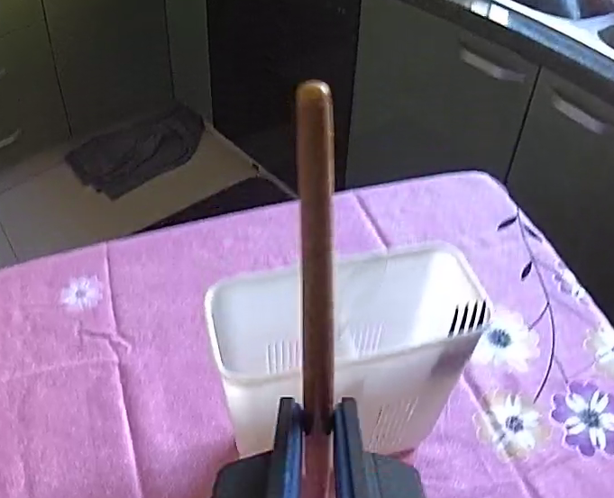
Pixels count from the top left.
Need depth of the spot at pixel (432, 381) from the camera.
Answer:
~30.0 cm.
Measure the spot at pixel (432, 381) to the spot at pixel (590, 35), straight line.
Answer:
~76.0 cm.
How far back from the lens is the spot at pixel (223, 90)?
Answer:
~163.4 cm.
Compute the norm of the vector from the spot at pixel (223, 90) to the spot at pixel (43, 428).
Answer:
~139.7 cm.
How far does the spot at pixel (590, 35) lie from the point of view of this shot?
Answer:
~78.4 cm.
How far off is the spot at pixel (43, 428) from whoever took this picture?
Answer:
~38.5 cm.
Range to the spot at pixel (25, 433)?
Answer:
~38.0 cm.
